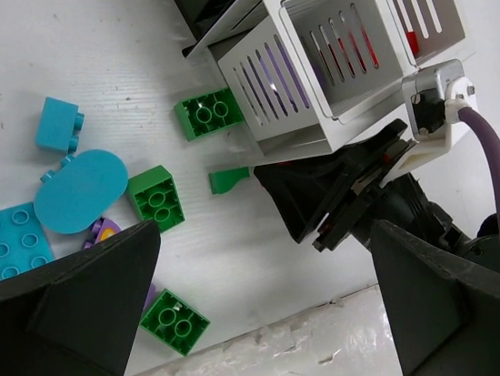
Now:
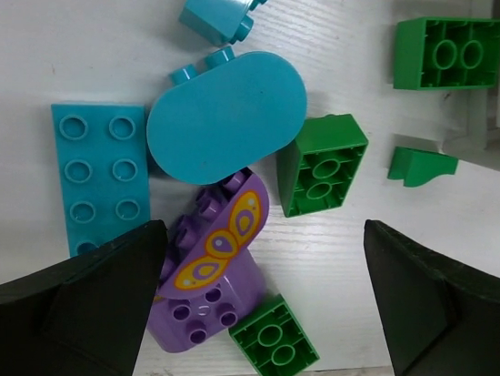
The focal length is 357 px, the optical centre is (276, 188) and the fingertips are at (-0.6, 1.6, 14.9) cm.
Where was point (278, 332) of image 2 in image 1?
[172, 313]
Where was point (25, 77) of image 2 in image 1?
out of view
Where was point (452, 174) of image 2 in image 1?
[248, 176]
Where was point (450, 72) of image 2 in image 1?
[214, 122]
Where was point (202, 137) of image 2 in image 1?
[69, 206]
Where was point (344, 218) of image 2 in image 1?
[193, 228]
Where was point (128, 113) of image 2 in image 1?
[22, 207]
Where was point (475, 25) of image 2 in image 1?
[215, 94]
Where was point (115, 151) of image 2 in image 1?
[20, 231]
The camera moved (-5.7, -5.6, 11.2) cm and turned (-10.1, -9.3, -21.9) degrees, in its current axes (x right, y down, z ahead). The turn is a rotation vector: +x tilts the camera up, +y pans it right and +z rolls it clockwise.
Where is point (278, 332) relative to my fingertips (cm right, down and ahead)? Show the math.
Match in image 1: (172, 313)
Lens distortion: small
Without the rotation = (172, 313) rotated by (10.1, 9.3, 21.9) degrees = (209, 211)
Disparity in y = 211 - 332 = -121 px
Pixels from centre = 211 - 188 = 23 px
Depth = (focal length * move down - pixels from centre * move ahead) / disparity = (357 * (-5.6) - 23 * 11.2) / (-121) = (-1999.2 - 257.6) / (-121) = -2256.8 / (-121) = 18.7 cm
Right of the camera = (x - centre x) * depth / focal length = (278 - 276) * 18.7 / 357 = 0.1 cm
Down from the camera = (y - centre y) * depth / focal length = (332 - 188) * 18.7 / 357 = 7.5 cm
From the fingertips = (right, down, depth) - fingertips = (0.1, 7.5, 18.7) - (-0.6, 1.6, 14.9) = (0.7, 5.9, 3.8) cm
If I closed now, would that point be between the fingertips? no
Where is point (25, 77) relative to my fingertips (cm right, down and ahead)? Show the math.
Match in image 1: out of view, so can't triangulate
Estimated depth: about 13.5 cm
Right of the camera = (x - centre x) * depth / focal length = (25 - 276) * 13.5 / 357 = -9.5 cm
Down from the camera = (y - centre y) * depth / focal length = (77 - 188) * 13.5 / 357 = -4.2 cm
From the fingertips = (right, down, depth) - fingertips = (-9.5, -4.2, 13.5) - (-0.6, 1.6, 14.9) = (-8.9, -5.8, -1.4) cm
If I closed now, would that point be between the fingertips? no
